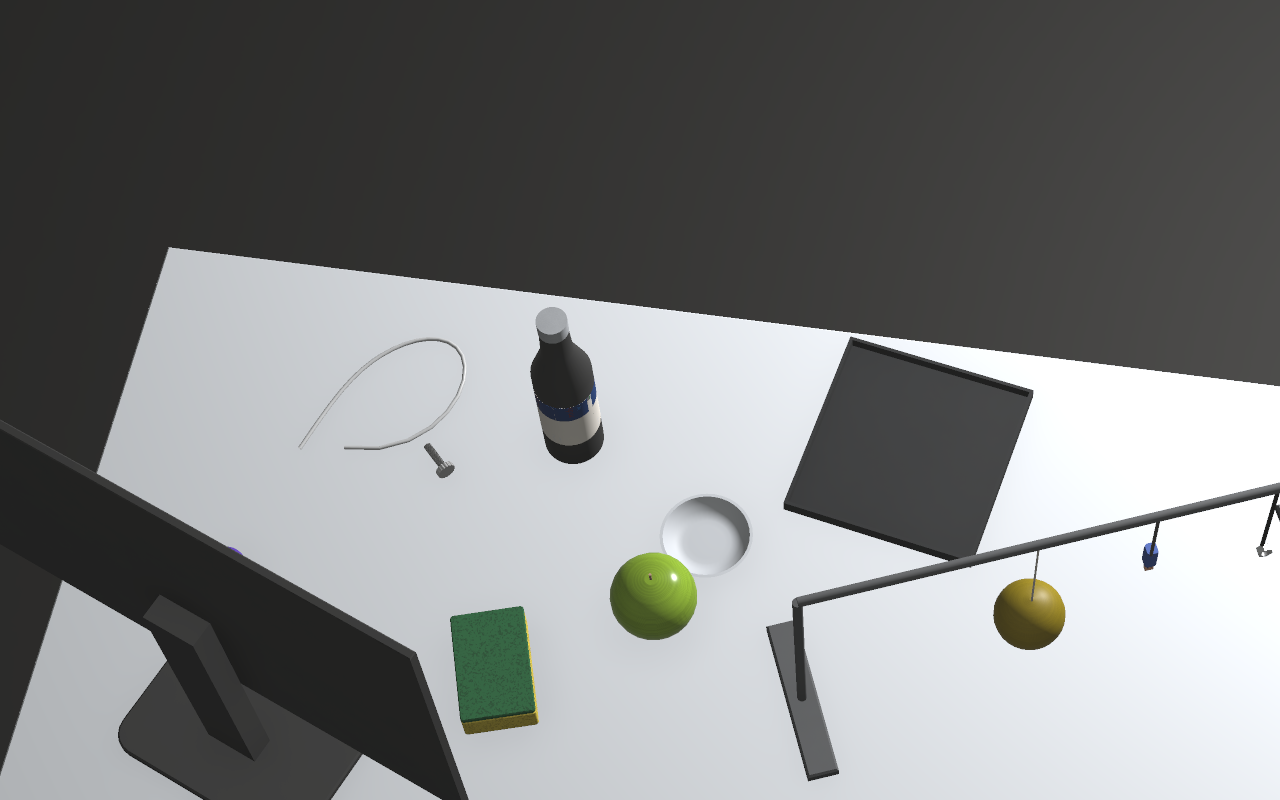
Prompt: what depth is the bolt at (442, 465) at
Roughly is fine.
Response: 2.7 m

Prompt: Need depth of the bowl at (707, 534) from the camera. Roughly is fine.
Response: 2.6 m

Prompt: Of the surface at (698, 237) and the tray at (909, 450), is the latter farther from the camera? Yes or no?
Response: No

